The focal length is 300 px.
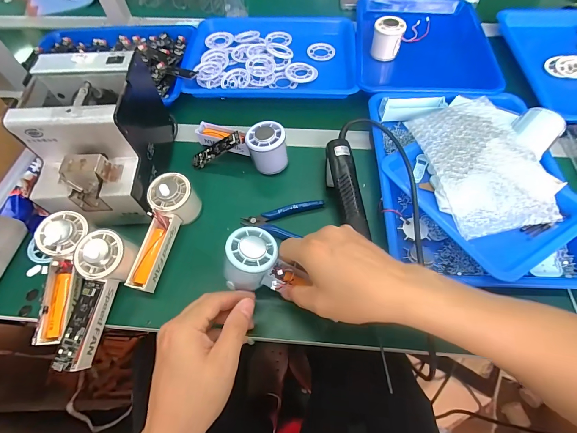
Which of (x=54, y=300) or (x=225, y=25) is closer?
(x=54, y=300)

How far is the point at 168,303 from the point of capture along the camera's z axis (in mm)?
382

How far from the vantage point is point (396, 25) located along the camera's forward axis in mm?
556

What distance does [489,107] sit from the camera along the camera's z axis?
0.44 m

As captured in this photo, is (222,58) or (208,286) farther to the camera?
(222,58)

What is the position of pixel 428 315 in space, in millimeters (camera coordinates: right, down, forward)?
(118, 83, 251)

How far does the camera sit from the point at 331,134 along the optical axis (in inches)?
19.08

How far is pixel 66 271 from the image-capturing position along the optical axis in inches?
14.26

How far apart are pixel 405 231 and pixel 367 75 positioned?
0.39 metres

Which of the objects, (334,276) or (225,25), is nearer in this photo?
(334,276)

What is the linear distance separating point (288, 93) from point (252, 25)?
0.785 ft

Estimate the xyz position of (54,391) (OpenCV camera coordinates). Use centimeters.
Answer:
(-77.2, 57.9, 98.3)

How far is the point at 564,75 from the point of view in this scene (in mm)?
553

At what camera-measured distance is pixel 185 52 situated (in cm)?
59.8

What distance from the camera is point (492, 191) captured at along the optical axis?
38.3cm

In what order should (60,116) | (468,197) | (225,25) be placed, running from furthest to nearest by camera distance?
1. (225,25)
2. (468,197)
3. (60,116)

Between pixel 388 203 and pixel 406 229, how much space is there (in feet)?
0.14

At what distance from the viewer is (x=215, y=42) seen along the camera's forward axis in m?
0.64

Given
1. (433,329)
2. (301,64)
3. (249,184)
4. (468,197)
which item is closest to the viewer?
(433,329)

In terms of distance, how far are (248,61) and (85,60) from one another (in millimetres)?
293

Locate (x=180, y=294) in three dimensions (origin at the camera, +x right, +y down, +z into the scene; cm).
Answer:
(-14.2, 10.3, 39.1)

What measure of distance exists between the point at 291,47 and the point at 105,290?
0.57 m

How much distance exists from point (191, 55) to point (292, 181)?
358mm
